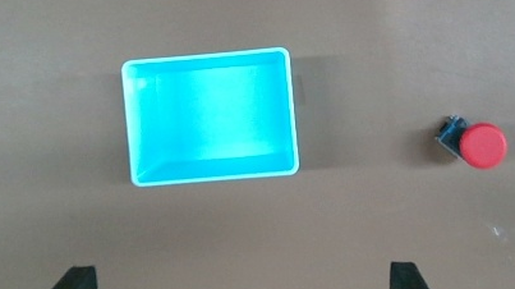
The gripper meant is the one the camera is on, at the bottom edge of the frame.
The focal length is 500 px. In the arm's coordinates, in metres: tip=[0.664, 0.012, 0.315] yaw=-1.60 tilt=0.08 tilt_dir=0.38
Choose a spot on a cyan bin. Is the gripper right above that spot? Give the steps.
Cyan bin: at (208, 56)
Spot straight below the gripper: (279, 147)
Error right in the image: about -0.057 m
Error up in the image: about 0.087 m
Image right, in the arm's axes = (cos(yaw), sin(yaw)) = (cos(-1.60), sin(-1.60)) = (-0.029, -1.000)
Image up, in the arm's axes = (-sin(yaw), cos(yaw)) = (1.000, -0.029)
Move = error right * image right + error up * image up = -0.057 * (-0.029, -1.000) + 0.087 * (1.000, -0.029) = (0.089, 0.054) m
Goal = tip + move = (0.664, 0.012) + (0.089, 0.054) = (0.753, 0.066) m
Length of the move = sqrt(0.089^2 + 0.054^2) = 0.104 m
Lined up (within 0.02 m)? 0.104 >= 0.02, so no
